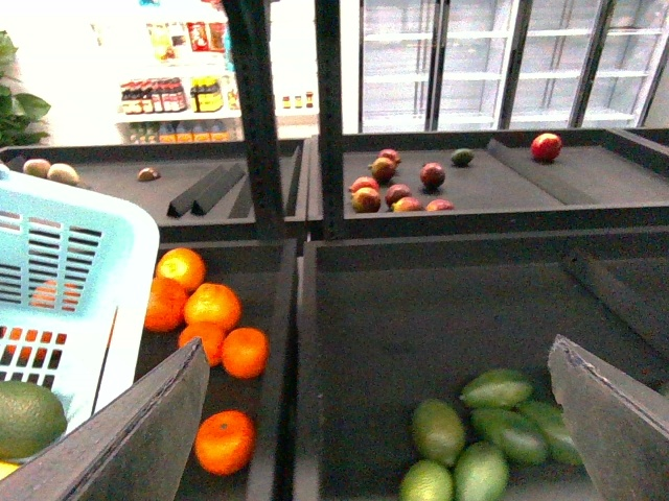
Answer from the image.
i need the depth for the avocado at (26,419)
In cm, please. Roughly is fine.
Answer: 34 cm
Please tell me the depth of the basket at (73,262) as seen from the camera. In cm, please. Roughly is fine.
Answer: 40 cm
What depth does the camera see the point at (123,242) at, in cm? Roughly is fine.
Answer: 39 cm
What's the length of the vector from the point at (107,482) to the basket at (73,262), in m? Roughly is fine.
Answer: 0.40 m
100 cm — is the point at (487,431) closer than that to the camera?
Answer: yes
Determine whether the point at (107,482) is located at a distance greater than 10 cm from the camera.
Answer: no
